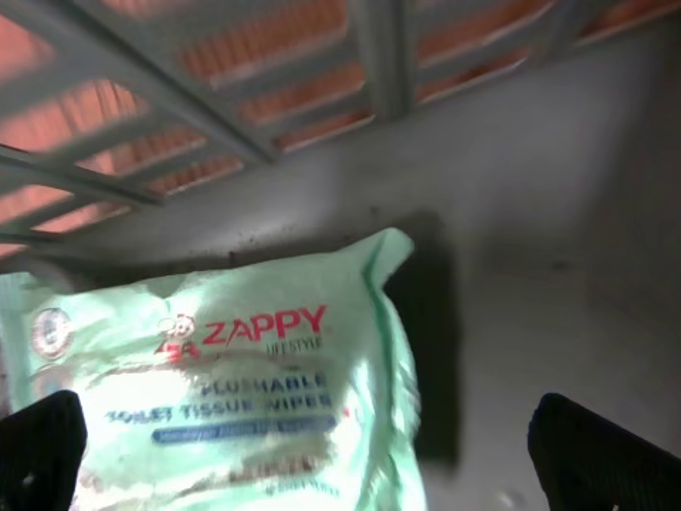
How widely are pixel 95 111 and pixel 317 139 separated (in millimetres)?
60

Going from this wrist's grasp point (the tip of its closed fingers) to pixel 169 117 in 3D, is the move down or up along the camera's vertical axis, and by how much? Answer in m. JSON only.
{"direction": "up", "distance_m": 0.060}

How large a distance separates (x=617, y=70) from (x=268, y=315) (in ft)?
0.368

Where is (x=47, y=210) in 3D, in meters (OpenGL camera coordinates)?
(-0.074, 0.011, -0.111)

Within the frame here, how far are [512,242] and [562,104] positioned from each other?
1.55 inches

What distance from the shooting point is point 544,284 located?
13.5 cm

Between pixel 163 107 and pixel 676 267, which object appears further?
pixel 676 267

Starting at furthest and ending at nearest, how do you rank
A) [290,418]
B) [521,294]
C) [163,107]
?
[521,294], [290,418], [163,107]

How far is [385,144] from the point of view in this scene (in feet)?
0.435

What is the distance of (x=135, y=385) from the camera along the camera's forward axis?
0.119m

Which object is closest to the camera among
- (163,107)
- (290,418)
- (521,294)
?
(163,107)

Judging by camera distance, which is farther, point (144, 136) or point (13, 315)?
point (13, 315)

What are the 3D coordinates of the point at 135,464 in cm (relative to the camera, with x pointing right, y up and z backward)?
(-5.5, -5.6, -11.8)

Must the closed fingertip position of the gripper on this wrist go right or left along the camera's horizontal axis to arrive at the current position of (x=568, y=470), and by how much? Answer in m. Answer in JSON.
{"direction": "right", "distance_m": 0.049}

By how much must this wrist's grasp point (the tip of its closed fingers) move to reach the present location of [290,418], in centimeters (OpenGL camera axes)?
(-0.4, -0.7, -2.0)

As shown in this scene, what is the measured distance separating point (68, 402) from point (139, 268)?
5.6cm

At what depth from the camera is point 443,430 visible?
0.460ft

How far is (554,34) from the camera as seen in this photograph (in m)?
0.104

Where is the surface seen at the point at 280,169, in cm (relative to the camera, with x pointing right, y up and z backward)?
(-1.8, 2.5, -13.4)

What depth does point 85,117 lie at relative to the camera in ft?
0.245

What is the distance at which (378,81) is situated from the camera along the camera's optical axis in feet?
0.325

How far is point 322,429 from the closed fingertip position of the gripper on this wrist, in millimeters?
21

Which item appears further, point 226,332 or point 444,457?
point 444,457

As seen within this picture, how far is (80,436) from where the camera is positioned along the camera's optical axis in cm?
10.1

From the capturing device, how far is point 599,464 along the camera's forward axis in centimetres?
7.7

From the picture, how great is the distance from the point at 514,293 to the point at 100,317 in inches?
4.66
